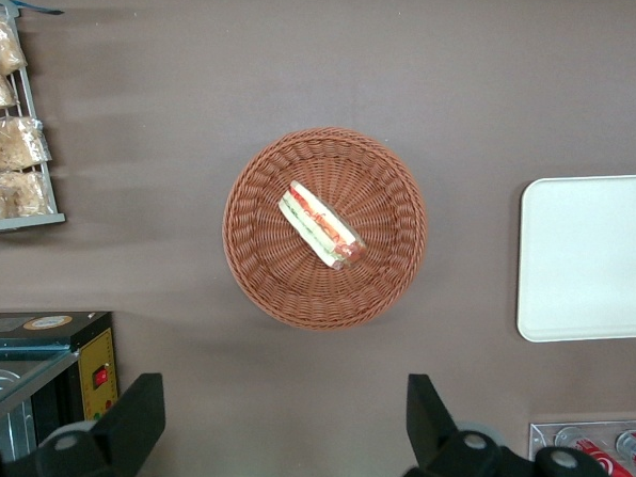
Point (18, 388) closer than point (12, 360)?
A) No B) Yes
B
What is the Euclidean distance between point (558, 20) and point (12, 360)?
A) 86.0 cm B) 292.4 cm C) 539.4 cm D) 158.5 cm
A
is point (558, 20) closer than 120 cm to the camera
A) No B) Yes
B
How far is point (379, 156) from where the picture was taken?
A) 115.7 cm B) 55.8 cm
B
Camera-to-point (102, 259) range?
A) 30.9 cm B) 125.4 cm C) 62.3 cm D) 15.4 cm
C
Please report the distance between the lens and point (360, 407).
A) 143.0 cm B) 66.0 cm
B
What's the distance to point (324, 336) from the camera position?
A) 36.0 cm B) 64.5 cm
B
